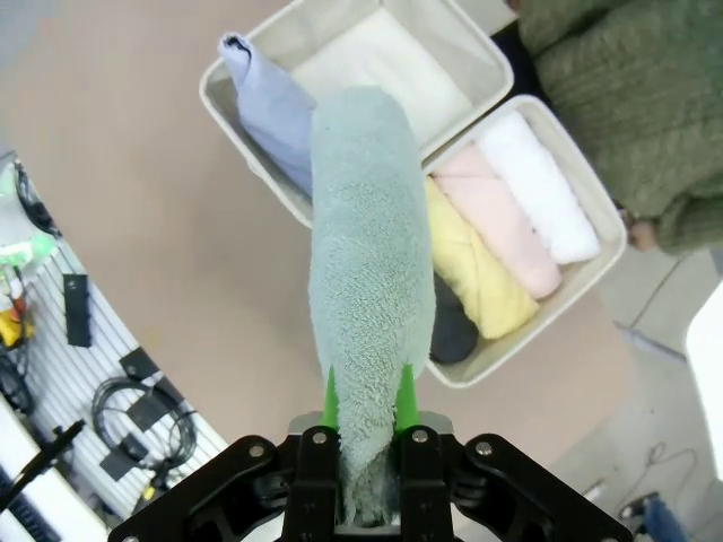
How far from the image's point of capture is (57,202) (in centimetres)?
51.5

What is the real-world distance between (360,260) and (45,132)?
663 millimetres

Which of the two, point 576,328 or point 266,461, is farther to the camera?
point 576,328

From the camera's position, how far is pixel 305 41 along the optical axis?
0.442 meters

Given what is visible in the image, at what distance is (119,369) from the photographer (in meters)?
0.714

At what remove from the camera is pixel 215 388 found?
0.572 metres

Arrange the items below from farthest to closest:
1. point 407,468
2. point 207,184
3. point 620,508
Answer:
point 620,508
point 207,184
point 407,468

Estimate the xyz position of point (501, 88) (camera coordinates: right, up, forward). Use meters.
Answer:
(0.148, 0.207, 0.390)

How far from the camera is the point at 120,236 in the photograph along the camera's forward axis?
53.0 centimetres

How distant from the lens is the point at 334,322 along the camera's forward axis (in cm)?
14.0

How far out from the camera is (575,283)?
0.441m

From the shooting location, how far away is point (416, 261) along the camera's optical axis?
0.160m

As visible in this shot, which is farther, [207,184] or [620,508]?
[620,508]

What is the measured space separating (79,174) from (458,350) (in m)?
0.605

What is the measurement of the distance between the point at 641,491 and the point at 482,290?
2250 mm

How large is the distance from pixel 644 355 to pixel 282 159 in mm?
1850

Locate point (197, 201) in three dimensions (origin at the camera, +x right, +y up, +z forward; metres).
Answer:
(-0.227, 0.110, 0.526)

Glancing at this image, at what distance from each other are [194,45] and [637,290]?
5.974 feet

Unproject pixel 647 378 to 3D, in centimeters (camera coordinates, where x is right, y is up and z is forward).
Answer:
(136.2, -46.4, 159.3)

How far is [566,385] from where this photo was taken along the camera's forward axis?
0.591 m

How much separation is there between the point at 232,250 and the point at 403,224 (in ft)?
1.378

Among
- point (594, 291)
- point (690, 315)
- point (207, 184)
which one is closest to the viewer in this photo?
point (207, 184)

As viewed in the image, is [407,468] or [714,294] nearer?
[407,468]
